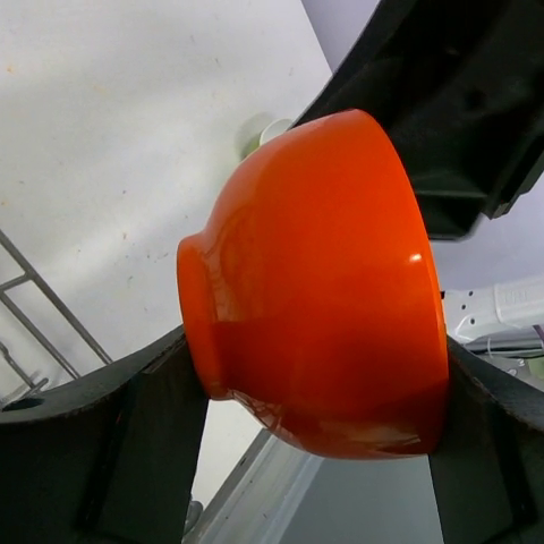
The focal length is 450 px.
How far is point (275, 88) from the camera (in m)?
0.615
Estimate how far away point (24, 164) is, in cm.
33.8
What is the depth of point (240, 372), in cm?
11.2
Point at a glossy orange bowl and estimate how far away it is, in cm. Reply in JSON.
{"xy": [311, 297], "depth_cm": 9.8}
